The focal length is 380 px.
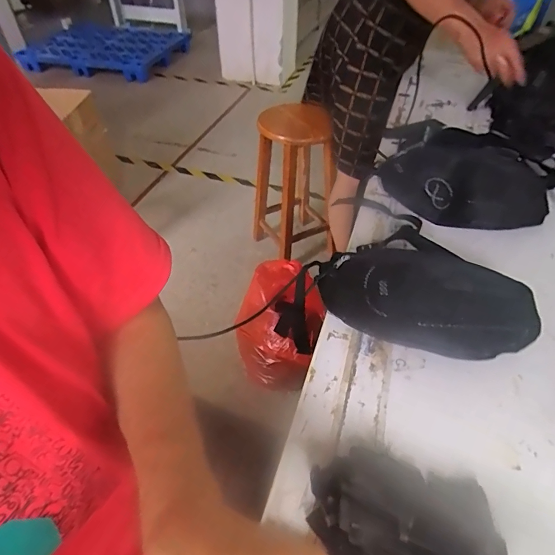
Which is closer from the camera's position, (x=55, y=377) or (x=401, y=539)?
(x=55, y=377)

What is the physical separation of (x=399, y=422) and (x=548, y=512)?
148 millimetres

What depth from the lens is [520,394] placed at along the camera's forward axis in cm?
44.3

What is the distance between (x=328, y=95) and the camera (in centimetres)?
126.4

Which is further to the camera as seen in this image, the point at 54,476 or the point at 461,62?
the point at 461,62

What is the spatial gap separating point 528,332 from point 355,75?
94.7 cm

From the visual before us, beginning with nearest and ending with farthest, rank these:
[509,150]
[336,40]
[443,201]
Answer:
[443,201], [509,150], [336,40]

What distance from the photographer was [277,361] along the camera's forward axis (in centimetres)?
120.8

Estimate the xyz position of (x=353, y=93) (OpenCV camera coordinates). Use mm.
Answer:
(232, -561, 1160)

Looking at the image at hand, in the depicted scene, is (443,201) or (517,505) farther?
(443,201)

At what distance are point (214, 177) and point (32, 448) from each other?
7.401ft

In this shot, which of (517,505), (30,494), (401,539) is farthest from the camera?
(517,505)

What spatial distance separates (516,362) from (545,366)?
35 mm

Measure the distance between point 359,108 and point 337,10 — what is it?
0.873 ft

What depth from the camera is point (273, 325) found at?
3.858 feet

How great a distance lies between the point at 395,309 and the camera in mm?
486

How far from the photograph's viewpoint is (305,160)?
1.61 m

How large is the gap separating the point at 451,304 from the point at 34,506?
442 mm

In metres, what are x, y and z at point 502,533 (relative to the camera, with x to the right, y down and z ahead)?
(0.203, 0.230, 0.343)

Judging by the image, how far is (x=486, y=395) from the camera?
1.435 feet

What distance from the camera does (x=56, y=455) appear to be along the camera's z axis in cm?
20.4

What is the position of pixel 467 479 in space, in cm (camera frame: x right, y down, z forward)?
(18.8, 19.9, 37.7)

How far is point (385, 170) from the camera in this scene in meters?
0.76
